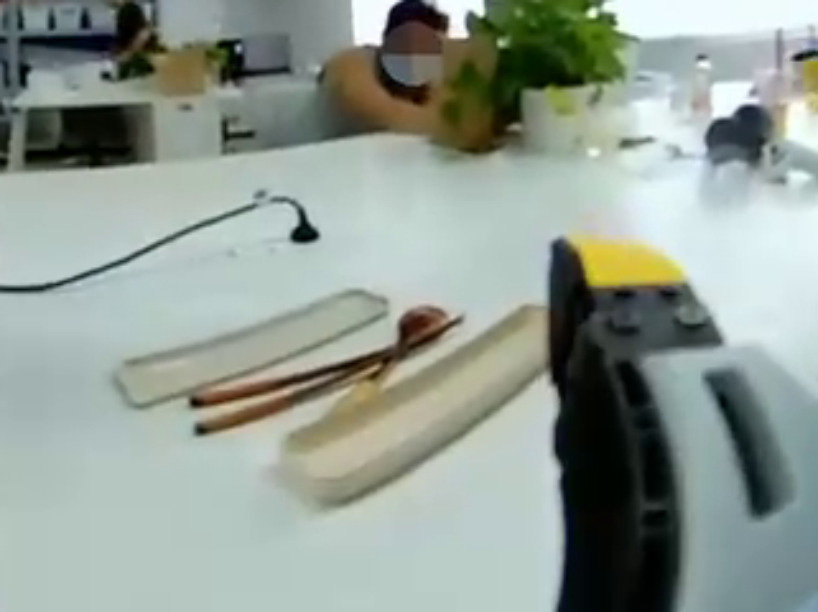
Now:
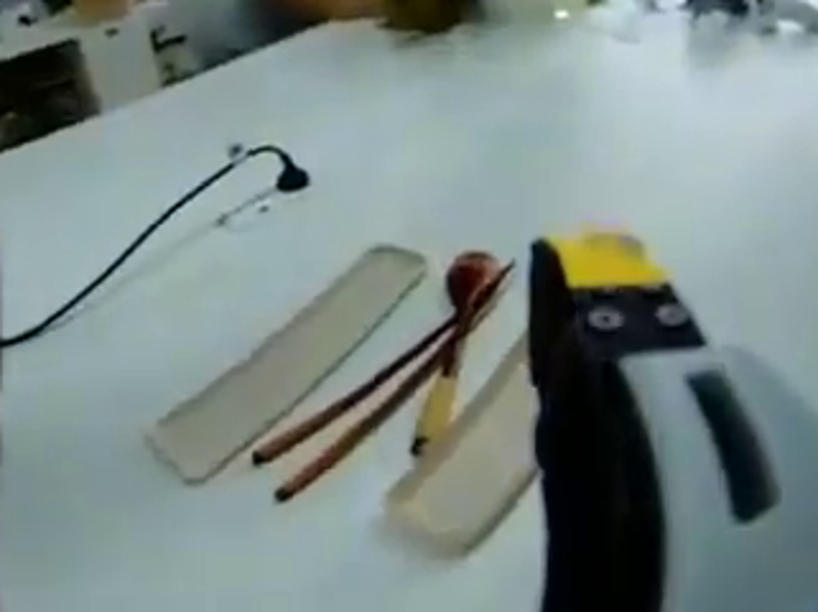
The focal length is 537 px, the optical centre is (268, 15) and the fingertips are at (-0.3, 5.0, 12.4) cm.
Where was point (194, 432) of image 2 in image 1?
[151, 375]
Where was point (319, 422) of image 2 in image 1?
[255, 390]
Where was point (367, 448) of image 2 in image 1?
[286, 415]
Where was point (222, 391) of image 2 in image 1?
[185, 355]
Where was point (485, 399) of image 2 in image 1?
[404, 394]
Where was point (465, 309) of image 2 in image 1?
[404, 345]
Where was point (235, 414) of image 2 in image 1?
[189, 371]
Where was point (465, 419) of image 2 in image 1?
[373, 413]
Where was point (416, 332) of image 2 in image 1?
[358, 351]
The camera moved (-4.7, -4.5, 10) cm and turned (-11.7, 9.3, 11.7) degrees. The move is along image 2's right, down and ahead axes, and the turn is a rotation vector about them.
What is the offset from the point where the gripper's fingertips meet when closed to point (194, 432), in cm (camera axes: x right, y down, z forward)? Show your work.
Match in image 1: (151, 375)
Lens distortion: too large to triangulate
Estimated depth: about 25.3 cm
Right of the camera: about -4.5 cm
Down from the camera: about 25.5 cm
Offset = (right, down, depth) - fingertips = (-4.5, 25.5, 25.3) - (-0.3, 5.0, 12.4) = (-4.2, 20.5, 12.9) cm
If I closed now, would that point be between the fingertips? no
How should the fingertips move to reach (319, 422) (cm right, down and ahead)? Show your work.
Match in image 1: (255, 390)
Lens distortion: too large to triangulate
Estimated depth: about 24.4 cm
Right of the camera: about 3.0 cm
Down from the camera: about 23.5 cm
Offset = (right, down, depth) - fingertips = (3.0, 23.5, 24.4) - (-0.3, 5.0, 12.4) = (3.3, 18.5, 12.0) cm
If I closed now, would that point be between the fingertips? no
